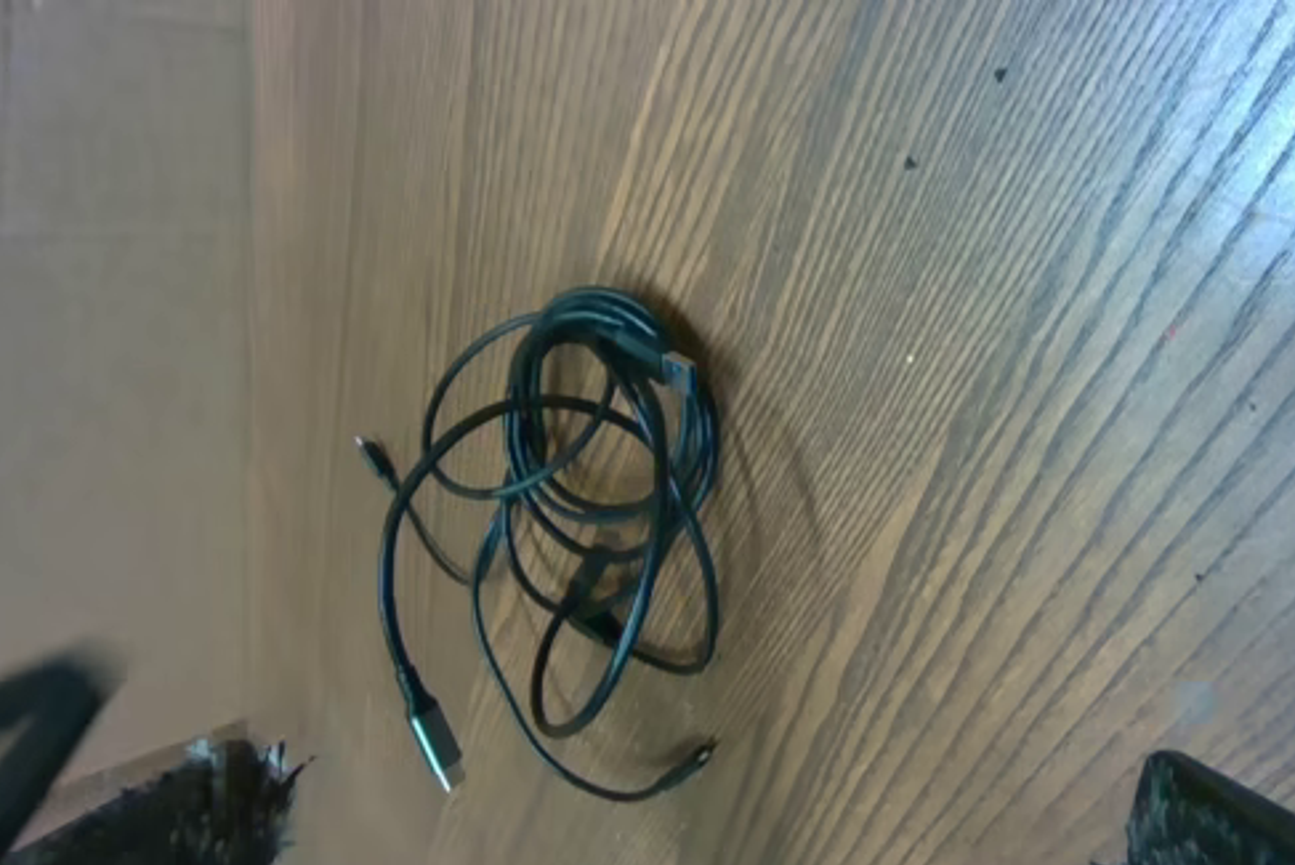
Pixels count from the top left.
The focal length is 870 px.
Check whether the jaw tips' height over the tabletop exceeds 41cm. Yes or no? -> No.
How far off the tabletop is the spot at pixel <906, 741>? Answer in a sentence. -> Its height is 0.0cm.
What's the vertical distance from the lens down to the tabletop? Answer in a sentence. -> It's 22.1cm up.
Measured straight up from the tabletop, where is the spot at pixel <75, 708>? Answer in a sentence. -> Its height is 20.6cm.
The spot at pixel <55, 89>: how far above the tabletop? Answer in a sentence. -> Its height is 10.4cm.
